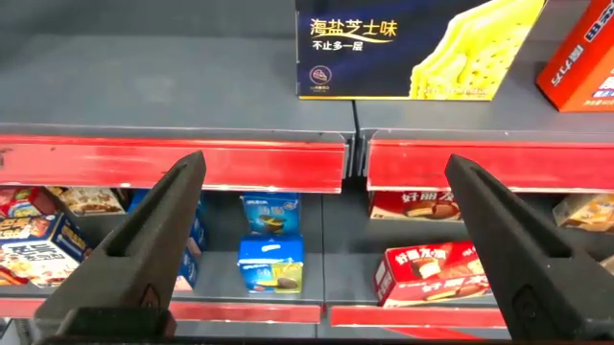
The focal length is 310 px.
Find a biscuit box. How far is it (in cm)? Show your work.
Position in the image: (387, 49)
Edge pixels: (296, 50), (518, 50)
Apparent span = 518 - 296 = 222 px
Physical span ≈ 15.1 cm
Distance = focal length × physical span / apparent span = 310 × 15.1 / 222 = 21.1 cm
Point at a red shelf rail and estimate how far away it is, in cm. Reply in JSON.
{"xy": [43, 161], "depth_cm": 23.8}
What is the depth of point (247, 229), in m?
0.601
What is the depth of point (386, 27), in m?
0.206
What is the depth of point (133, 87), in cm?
26.5
